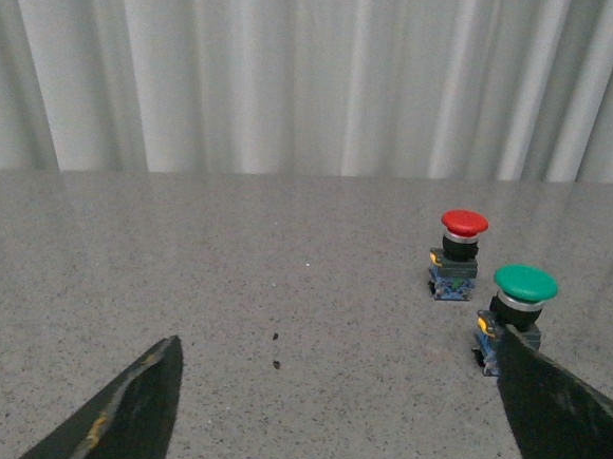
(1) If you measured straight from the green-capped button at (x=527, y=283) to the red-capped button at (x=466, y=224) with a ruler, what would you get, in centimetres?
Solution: Roughly 9.0 centimetres.
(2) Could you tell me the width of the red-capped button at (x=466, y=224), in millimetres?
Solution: The red-capped button at (x=466, y=224): about 38 millimetres.
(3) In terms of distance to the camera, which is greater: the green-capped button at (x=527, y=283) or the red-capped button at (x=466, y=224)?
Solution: The red-capped button, I'd say.
